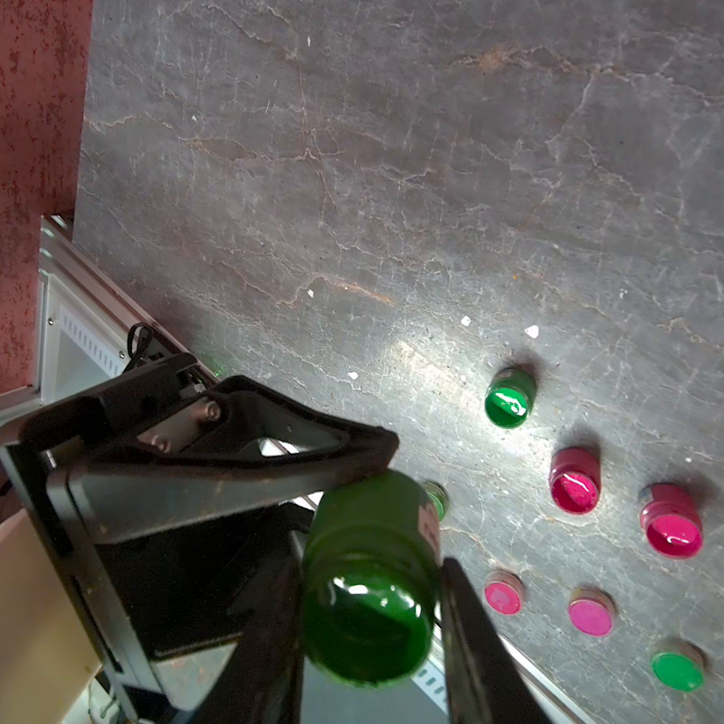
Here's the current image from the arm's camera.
Are my fingertips within 3 centimetres of the green paint jar near (371, 574)? Yep.
Does reaching the green lid near (677, 659) mean moving the hand left or right? Right.
